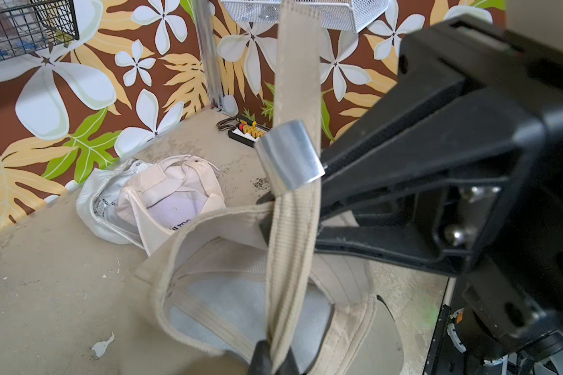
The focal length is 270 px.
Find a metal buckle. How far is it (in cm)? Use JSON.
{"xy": [290, 156], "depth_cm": 8.8}
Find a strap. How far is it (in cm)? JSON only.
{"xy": [292, 239], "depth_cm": 8.7}
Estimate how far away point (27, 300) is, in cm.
42.2
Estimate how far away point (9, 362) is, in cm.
36.6
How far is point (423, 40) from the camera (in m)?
0.099
